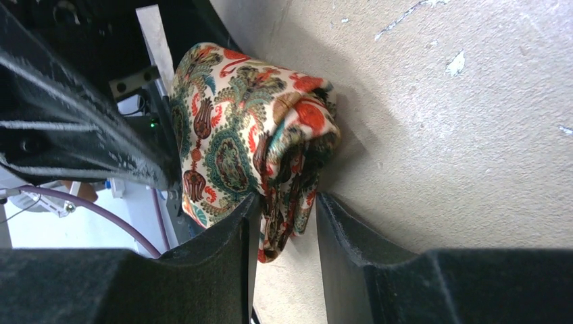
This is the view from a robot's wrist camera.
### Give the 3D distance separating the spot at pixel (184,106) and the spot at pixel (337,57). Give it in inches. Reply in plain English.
Straight line: 3.0 inches.

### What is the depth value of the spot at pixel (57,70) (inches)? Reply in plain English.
Somewhere near 4.1 inches.

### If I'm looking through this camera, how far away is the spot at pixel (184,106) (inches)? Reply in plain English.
5.6 inches from the camera.

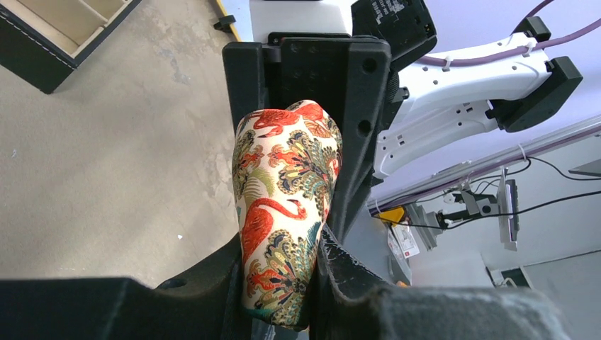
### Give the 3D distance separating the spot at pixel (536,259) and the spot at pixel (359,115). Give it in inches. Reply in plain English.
Straight line: 149.9 inches.

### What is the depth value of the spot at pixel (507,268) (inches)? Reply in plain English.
Somewhere near 124.8 inches.

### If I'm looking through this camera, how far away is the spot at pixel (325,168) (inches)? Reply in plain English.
4.4 inches from the camera.

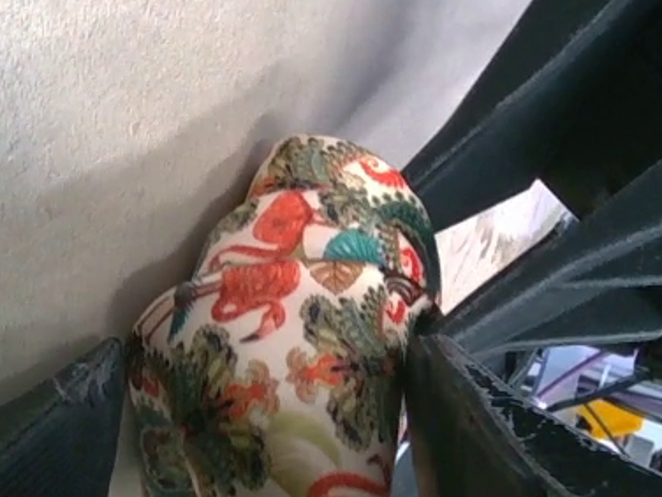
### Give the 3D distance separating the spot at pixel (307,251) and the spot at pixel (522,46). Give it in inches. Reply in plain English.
Straight line: 2.8 inches.

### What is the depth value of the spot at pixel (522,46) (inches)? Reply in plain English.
Somewhere near 6.7 inches.

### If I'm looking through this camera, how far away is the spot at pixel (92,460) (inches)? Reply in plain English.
4.9 inches from the camera.

